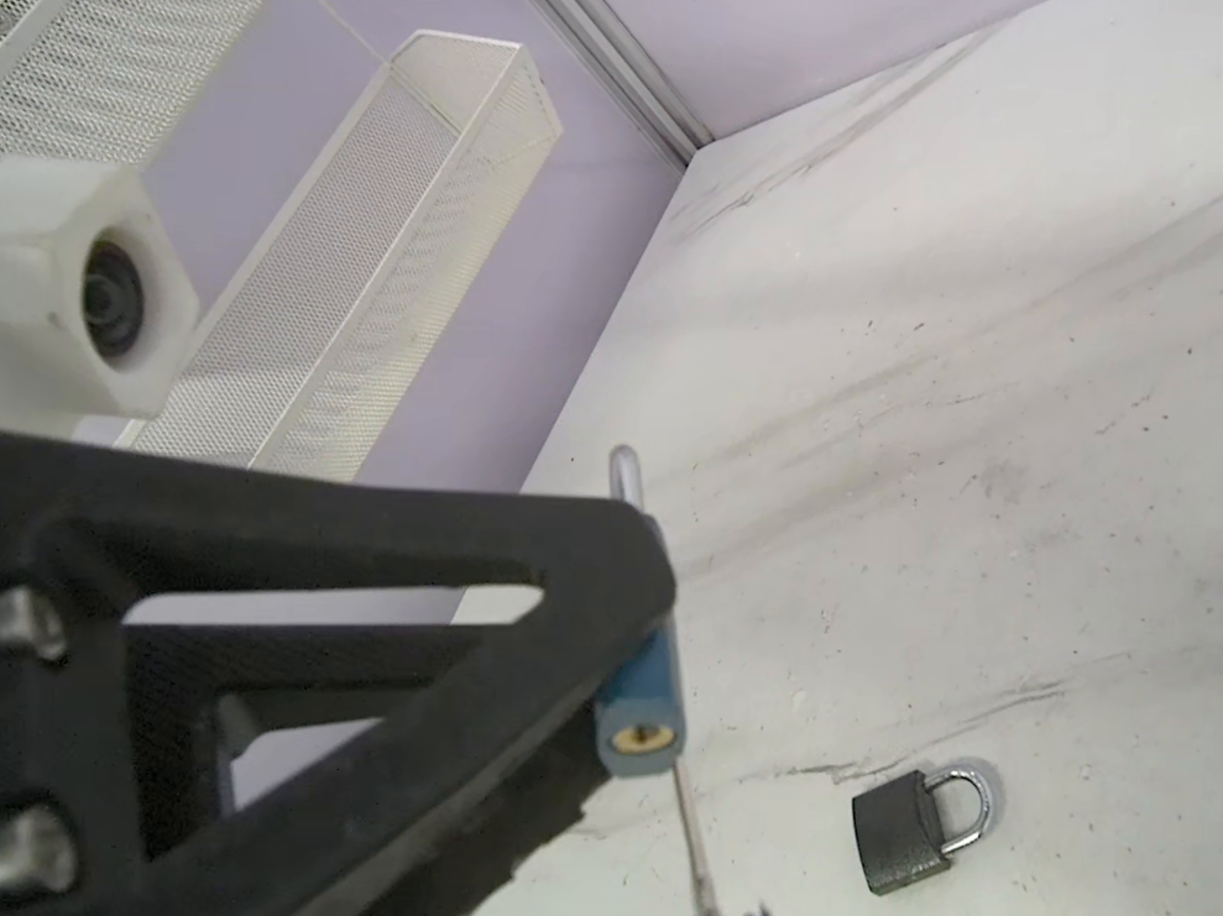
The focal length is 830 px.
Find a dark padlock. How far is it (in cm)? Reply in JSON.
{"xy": [898, 830], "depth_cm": 28.5}
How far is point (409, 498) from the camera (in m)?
0.097
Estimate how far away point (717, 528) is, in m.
0.456
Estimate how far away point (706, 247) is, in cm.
63.5
